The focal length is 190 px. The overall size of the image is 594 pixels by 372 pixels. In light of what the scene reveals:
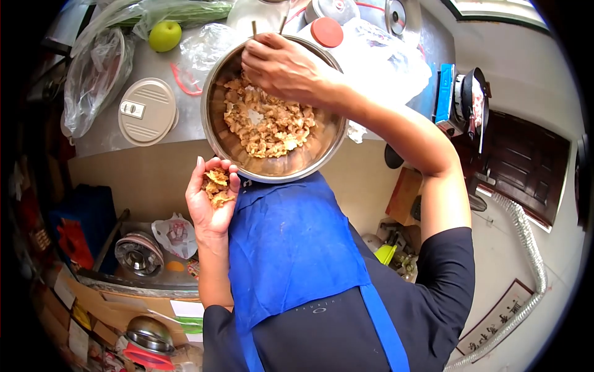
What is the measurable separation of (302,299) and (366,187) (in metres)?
1.82

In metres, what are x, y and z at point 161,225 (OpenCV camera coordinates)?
(-0.832, 0.262, 0.920)

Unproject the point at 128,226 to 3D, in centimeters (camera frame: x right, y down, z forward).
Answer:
(-128.5, 33.1, 97.8)

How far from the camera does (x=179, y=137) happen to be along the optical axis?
1.404 feet

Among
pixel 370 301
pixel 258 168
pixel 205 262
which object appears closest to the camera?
pixel 370 301

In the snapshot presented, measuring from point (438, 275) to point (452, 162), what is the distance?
18.5cm

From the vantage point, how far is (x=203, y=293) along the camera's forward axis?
34.2 centimetres

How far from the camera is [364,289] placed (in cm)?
21.4

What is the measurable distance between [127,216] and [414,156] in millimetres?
1656

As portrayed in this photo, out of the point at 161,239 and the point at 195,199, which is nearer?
the point at 195,199

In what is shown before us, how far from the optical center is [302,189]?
0.43 metres

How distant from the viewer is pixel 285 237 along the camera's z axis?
0.954 feet

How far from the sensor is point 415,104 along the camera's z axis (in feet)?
2.27

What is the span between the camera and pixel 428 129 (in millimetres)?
244

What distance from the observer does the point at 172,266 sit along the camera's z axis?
1080mm

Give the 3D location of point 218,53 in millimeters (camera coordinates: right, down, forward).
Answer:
(-182, -294, 335)

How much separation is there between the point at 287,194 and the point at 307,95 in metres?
0.21

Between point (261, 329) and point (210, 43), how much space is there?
55.4 cm

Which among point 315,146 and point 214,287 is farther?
point 315,146

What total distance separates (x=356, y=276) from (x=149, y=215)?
1386 millimetres

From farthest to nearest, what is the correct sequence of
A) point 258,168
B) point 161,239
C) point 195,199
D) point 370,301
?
point 161,239, point 258,168, point 195,199, point 370,301

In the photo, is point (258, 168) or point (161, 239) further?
point (161, 239)

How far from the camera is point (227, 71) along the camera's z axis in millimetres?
369
